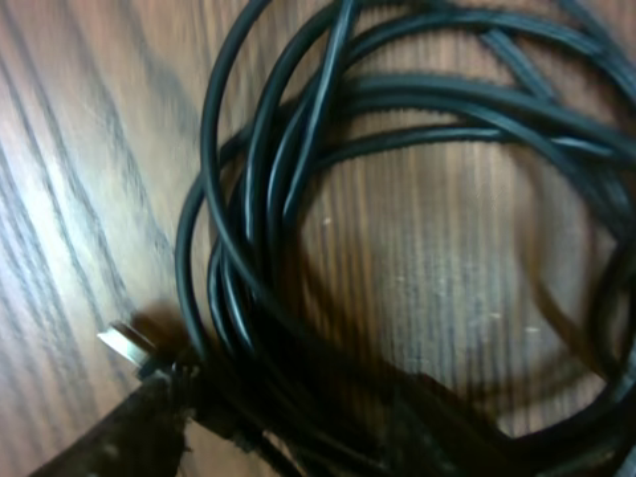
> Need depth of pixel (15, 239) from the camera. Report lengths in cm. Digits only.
11.3
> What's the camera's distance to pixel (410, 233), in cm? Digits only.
11.5
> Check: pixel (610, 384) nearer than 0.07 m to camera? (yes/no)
no
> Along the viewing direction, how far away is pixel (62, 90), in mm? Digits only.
109
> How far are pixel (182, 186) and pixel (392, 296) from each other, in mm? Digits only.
63
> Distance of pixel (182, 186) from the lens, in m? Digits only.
0.112
